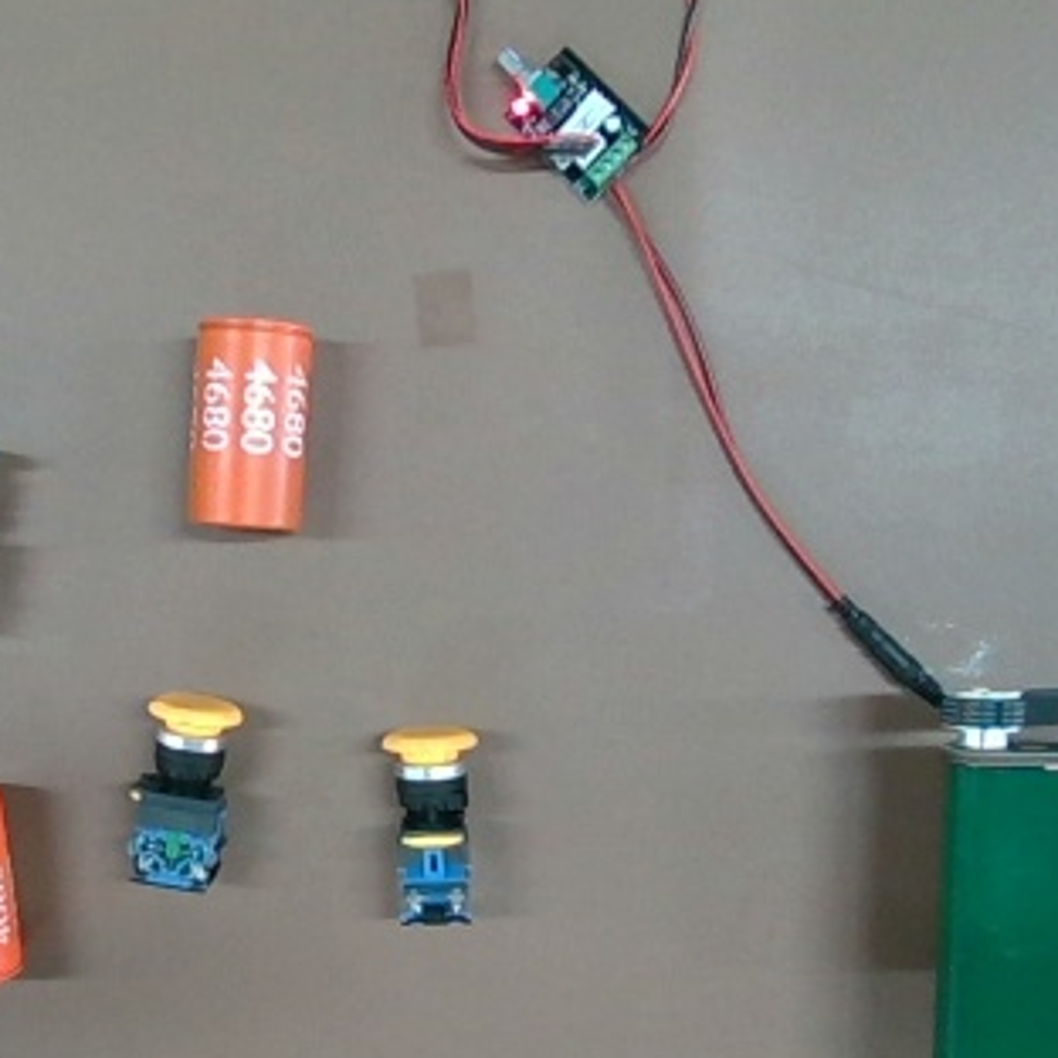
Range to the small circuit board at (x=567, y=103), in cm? 51.4 cm from the camera.
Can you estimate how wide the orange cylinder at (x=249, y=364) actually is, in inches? I'd put it at 1.8 in.
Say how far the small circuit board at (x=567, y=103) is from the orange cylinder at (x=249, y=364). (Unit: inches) roughly 6.5 in
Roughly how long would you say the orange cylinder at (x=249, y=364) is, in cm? I'd say 7.9 cm.
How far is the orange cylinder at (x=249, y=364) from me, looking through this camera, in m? Approximately 0.503 m.
